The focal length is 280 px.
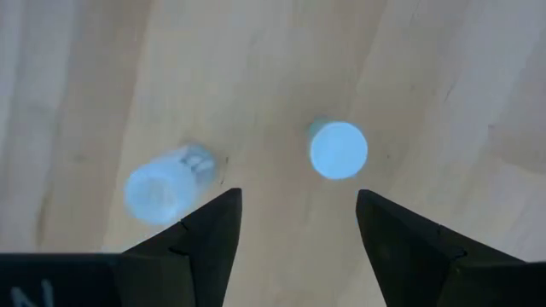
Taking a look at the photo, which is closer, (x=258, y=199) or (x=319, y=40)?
(x=319, y=40)

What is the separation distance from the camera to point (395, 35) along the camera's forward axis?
0.170 m

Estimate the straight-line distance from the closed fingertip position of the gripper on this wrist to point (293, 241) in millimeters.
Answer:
102

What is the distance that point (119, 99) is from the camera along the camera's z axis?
0.187 m

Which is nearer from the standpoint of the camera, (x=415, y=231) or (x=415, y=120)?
(x=415, y=231)

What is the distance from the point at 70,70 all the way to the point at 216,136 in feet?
0.355

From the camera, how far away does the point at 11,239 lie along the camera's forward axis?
21.3 cm

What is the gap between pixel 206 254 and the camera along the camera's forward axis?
69 millimetres

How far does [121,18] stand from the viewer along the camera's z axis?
176 millimetres

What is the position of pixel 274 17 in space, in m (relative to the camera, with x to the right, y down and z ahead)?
(-0.001, -0.087, 0.172)

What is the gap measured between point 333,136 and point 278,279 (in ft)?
0.442

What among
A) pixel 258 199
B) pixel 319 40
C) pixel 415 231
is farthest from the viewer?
pixel 258 199

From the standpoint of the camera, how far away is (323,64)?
0.577 ft

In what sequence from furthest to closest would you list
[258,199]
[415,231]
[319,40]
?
[258,199], [319,40], [415,231]

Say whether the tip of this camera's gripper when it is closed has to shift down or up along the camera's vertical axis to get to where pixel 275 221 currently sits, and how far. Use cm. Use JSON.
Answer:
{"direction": "down", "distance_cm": 2.8}

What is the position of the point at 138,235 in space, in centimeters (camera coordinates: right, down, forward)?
(-10.3, 6.0, 20.7)

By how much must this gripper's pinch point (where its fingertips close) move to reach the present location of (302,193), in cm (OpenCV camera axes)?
(0.9, 0.7, 8.4)

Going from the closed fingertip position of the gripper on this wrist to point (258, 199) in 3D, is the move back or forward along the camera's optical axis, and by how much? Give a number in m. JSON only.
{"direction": "forward", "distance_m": 0.087}

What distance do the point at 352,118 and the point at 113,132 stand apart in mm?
165

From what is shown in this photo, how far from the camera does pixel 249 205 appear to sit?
0.198m

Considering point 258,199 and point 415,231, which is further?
point 258,199

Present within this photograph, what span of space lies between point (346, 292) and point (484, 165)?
133 millimetres

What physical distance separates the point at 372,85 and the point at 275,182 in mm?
91

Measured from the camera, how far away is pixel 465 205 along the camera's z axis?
0.189 m

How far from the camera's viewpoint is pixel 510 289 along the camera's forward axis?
4.3cm

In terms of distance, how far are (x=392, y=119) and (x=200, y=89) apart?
12.8 cm

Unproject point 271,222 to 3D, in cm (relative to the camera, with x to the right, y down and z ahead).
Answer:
(-0.3, 4.8, 19.9)
